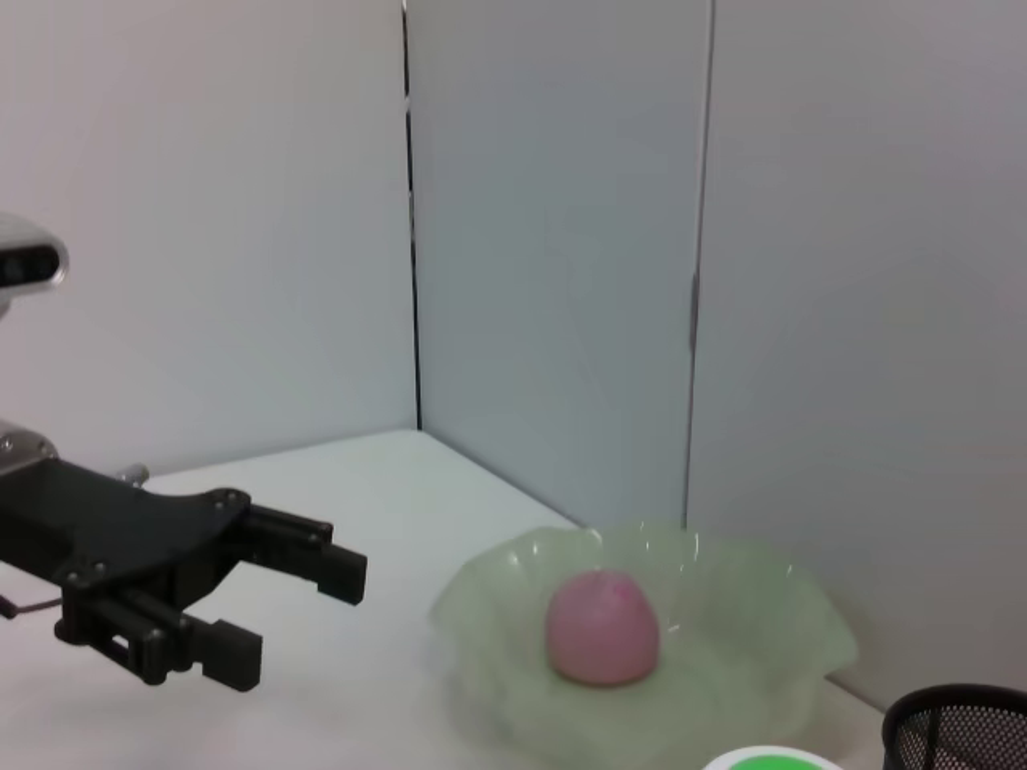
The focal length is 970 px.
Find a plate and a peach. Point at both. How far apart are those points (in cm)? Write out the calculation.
Plate: at (756, 634), depth: about 54.8 cm
Peach: at (602, 628), depth: about 52.9 cm
Difference across the image: about 8.8 cm
Depth difference = 54.8 - 52.9 = 1.9 cm
Total distance = sqrt(difference across the image^2 + depth difference^2) = sqrt(8.8^2 + 1.9^2) = 9.0 cm
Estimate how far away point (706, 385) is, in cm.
60.1
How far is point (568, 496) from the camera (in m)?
0.754
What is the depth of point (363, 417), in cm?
94.4
